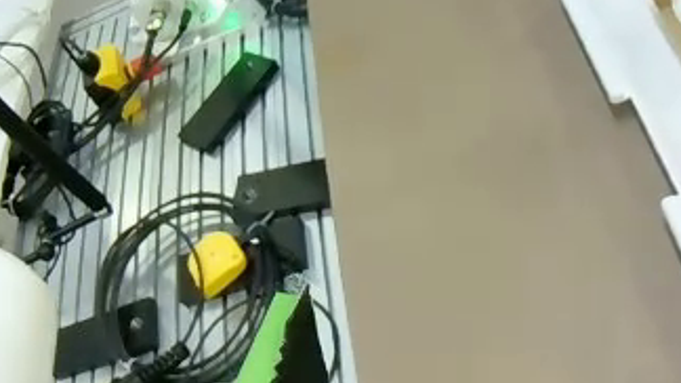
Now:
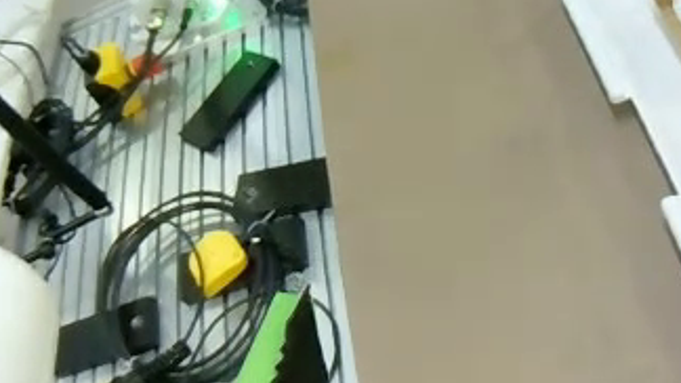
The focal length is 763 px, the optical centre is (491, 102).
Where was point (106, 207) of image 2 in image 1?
[105, 208]
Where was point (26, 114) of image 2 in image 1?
[25, 116]
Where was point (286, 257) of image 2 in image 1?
[286, 258]
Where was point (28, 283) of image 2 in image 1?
[27, 283]
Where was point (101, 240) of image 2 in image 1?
[101, 242]
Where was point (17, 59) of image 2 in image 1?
[16, 61]
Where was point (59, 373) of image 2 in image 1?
[58, 374]
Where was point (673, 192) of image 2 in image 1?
[673, 192]
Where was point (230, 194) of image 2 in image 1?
[229, 195]
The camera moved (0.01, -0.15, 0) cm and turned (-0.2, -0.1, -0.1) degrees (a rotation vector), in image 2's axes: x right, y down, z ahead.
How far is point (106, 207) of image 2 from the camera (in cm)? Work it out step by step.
Same point in image 1: (105, 208)
Lens distortion: too large to triangulate
Depth by eye ≈ 76.2 cm
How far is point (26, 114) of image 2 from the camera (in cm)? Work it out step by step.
Same point in image 1: (25, 116)
Lens distortion: too large to triangulate
Depth by eye ≈ 97.0 cm
